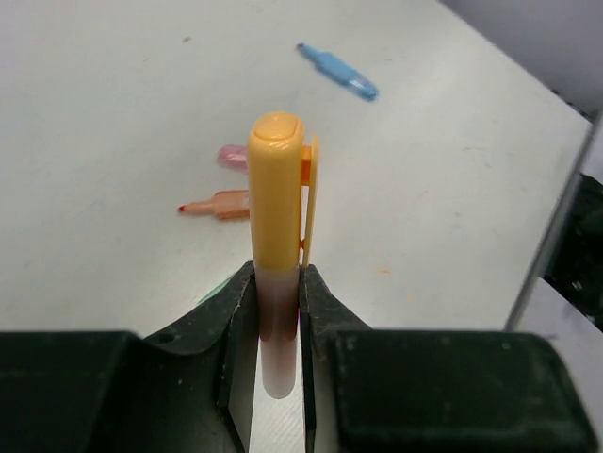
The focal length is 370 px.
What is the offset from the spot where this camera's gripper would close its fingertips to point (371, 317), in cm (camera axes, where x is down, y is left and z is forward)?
(6.8, -8.1, 21.1)

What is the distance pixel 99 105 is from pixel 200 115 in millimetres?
98

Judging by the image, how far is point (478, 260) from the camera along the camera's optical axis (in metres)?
0.420

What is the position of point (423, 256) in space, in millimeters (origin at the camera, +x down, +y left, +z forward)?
(29, -141, 403)

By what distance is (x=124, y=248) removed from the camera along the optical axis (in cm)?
32.2

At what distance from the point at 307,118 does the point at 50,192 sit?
27.1 centimetres

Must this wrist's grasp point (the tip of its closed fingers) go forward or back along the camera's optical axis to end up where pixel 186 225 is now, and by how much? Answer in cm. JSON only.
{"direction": "forward", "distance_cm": 19.4}

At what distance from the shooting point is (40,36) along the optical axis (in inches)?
14.75

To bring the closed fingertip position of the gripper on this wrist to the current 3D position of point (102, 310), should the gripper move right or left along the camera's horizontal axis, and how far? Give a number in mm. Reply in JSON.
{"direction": "left", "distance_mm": 151}

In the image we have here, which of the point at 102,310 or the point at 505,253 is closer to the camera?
the point at 102,310

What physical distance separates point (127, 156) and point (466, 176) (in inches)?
15.48

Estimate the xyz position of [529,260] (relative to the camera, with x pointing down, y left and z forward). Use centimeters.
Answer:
(3.7, -28.3, 44.1)

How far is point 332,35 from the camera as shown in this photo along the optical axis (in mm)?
493

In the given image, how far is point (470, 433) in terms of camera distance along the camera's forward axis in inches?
1.14

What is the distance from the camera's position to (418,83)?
0.504 meters

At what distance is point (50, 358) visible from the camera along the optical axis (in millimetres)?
33

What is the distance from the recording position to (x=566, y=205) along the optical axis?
0.487 m

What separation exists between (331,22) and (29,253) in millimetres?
452

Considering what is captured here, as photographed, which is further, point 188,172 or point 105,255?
point 188,172

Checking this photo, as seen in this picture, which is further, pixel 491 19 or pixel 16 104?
pixel 491 19

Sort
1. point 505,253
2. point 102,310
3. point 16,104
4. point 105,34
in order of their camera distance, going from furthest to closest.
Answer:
point 505,253
point 105,34
point 16,104
point 102,310

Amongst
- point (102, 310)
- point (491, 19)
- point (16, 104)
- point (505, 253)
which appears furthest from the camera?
point (491, 19)

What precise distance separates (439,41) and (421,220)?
0.311 m

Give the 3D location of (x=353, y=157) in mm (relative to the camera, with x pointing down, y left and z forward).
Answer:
(-84, -68, 427)

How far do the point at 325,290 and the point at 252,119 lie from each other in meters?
0.332

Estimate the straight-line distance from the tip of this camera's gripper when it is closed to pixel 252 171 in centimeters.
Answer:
6.5

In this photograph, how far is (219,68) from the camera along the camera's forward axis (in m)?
0.421
